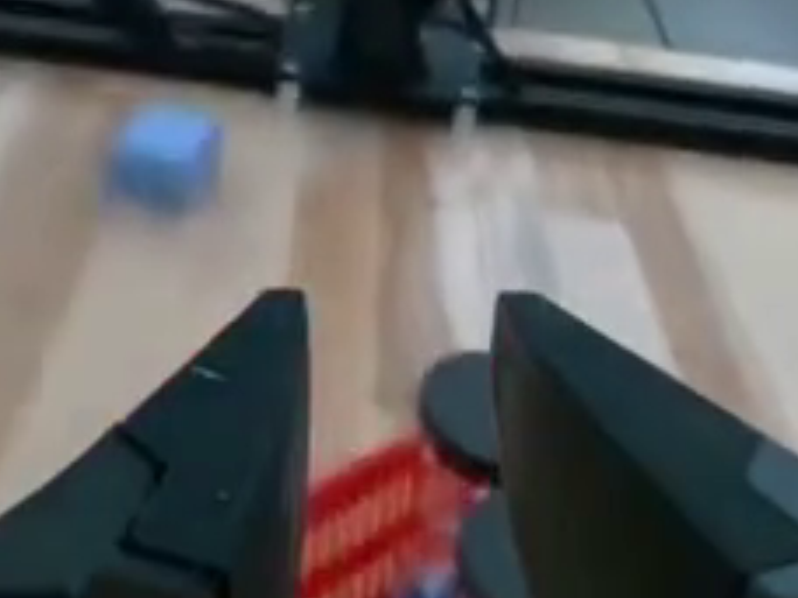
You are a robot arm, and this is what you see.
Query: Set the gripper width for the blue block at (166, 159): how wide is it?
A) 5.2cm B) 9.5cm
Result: A
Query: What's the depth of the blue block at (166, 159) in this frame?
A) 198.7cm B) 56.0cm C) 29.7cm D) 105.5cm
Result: B
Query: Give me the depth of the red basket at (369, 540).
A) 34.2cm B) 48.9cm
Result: A
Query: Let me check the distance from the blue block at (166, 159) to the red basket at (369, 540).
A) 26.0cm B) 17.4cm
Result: A
